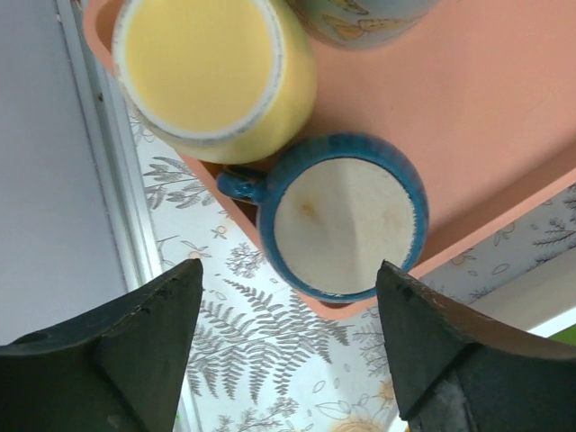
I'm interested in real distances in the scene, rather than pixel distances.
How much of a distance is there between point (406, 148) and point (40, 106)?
0.233 meters

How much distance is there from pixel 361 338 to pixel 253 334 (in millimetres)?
77

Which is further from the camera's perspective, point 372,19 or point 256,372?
point 256,372

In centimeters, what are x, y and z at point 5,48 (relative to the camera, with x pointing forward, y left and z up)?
(22.7, 16.5, 9.8)

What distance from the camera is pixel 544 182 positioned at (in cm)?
20.6

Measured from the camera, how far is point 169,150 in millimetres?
252

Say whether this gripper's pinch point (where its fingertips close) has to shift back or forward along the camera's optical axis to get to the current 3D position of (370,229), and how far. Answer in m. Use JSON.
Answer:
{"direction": "forward", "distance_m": 0.022}

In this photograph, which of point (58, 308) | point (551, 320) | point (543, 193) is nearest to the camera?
point (551, 320)

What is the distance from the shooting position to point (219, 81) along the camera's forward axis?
0.414 ft

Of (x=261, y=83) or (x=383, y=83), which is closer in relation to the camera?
(x=261, y=83)

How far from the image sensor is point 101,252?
0.294 metres

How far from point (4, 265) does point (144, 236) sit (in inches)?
3.68

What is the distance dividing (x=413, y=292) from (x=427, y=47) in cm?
16.2

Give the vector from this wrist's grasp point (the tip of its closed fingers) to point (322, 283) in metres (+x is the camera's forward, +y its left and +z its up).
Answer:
(0.029, -0.016, -0.011)

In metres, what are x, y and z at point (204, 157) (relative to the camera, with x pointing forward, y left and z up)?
(0.152, 0.032, 0.023)

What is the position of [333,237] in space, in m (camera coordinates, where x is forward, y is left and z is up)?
(0.173, -0.020, -0.009)

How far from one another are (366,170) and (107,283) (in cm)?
22.7

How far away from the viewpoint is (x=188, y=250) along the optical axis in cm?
26.7

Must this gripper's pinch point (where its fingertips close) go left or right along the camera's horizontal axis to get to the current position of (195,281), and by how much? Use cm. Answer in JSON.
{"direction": "left", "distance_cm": 3.2}

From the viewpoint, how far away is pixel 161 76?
0.127m

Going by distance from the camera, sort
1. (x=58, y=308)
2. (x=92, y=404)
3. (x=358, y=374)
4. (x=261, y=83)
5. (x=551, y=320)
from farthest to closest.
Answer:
(x=358, y=374) → (x=58, y=308) → (x=551, y=320) → (x=261, y=83) → (x=92, y=404)

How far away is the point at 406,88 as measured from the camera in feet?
0.715

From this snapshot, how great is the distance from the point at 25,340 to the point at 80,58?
27.7cm

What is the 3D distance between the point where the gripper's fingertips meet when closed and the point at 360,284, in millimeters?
45

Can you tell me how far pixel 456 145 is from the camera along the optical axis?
0.222 meters

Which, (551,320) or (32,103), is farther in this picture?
(32,103)

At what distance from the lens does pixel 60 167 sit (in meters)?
0.262
